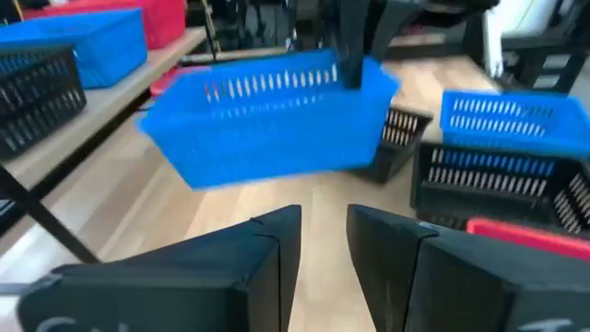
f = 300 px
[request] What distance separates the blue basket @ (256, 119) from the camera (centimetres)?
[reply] 16.1 cm
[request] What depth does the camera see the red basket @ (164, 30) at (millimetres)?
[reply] 459 mm
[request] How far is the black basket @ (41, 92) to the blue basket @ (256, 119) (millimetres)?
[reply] 201 mm
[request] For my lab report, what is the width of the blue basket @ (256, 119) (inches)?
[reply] 5.3 in
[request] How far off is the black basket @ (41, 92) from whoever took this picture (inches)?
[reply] 9.3 in
